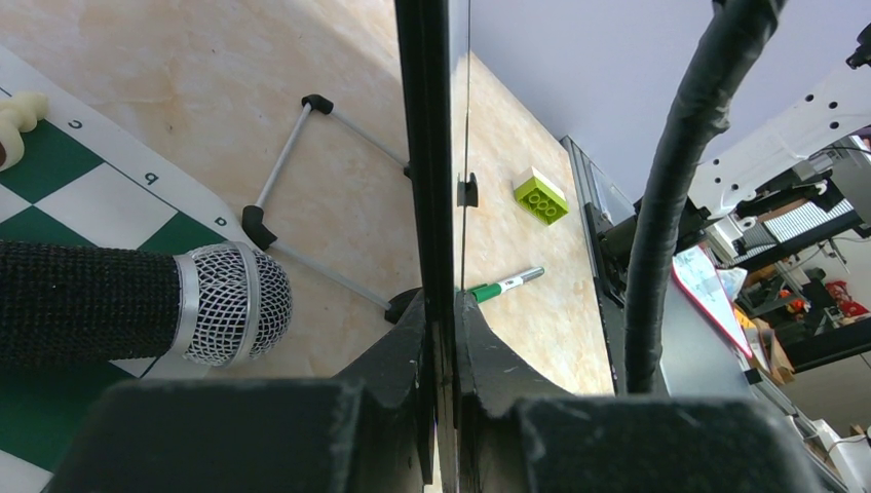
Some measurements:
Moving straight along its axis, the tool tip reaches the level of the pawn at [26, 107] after 7.9 cm.
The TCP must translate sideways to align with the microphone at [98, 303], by 10.9 cm left.
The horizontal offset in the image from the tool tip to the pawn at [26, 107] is 17.2 cm left.
